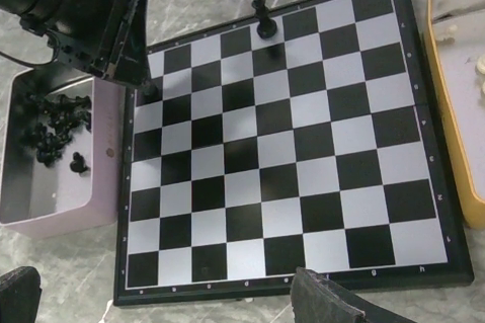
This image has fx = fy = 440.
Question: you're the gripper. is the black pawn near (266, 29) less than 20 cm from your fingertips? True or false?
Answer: false

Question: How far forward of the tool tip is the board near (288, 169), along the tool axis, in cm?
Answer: around 19.2 cm

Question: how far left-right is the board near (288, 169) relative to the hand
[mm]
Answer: right: 95 mm

